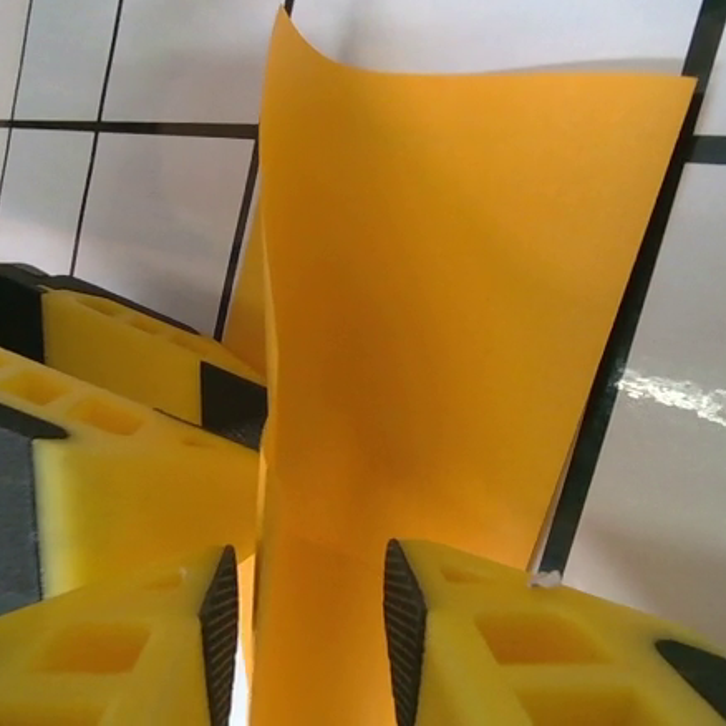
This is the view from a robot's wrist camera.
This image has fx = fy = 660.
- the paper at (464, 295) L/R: right
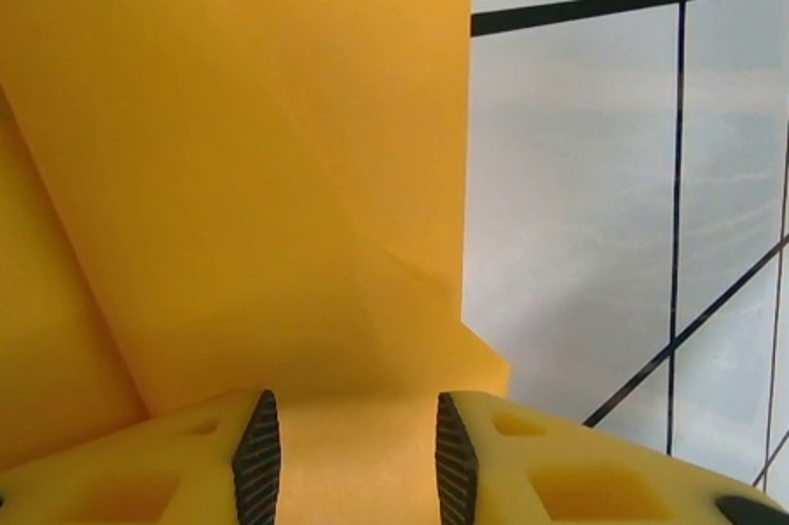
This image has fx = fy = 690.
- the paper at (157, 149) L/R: left
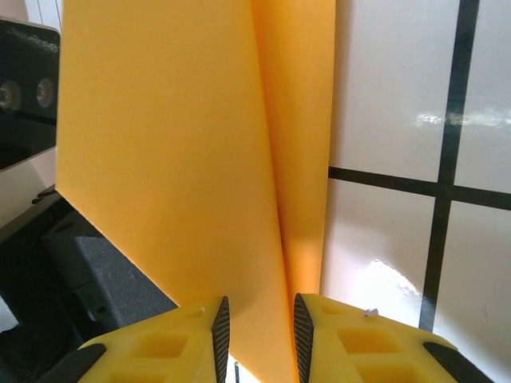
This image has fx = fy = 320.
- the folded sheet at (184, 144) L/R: left
